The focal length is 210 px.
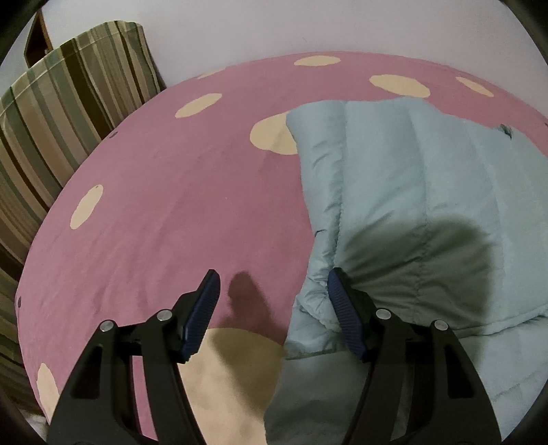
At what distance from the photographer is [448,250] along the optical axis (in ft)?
0.304

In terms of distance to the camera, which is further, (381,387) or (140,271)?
(140,271)

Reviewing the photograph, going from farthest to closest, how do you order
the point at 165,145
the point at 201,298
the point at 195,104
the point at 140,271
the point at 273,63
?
the point at 273,63
the point at 195,104
the point at 165,145
the point at 140,271
the point at 201,298

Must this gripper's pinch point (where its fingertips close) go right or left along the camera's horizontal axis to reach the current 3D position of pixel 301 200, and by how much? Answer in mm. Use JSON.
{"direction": "right", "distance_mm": 23}

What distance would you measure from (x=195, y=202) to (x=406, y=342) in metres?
0.192

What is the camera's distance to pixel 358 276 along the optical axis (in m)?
0.108

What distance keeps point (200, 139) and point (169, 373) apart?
27.9 cm

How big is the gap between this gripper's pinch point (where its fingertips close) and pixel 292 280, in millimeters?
12

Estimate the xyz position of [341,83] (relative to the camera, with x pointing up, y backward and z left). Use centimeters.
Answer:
(24.3, -29.3, -11.7)

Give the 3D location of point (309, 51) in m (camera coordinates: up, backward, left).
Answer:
(0.515, -0.467, -0.106)

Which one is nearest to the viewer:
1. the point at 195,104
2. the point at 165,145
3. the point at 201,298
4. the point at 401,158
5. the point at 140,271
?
the point at 201,298

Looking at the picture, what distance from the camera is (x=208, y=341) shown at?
113mm

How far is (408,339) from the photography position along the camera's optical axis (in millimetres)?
56

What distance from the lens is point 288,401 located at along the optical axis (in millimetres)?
78

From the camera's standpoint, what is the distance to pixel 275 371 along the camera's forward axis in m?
0.097

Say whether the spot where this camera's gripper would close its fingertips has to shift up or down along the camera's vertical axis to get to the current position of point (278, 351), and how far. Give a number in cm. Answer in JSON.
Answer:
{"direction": "down", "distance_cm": 3.8}

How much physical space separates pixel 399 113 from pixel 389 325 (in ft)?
0.509

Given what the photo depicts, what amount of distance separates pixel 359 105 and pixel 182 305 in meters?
0.183

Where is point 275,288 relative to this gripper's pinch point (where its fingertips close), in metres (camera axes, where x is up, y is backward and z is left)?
(-0.007, 0.000, -0.001)

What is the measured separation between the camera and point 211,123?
28.5cm

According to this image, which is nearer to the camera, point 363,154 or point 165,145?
point 363,154

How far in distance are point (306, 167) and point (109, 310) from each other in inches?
8.13

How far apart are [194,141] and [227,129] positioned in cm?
5.0

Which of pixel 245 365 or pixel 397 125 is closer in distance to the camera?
pixel 245 365

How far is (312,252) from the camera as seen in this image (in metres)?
0.123

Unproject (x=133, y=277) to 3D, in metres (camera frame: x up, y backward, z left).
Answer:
(-0.047, -0.151, 0.124)

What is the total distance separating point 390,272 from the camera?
10.3 cm
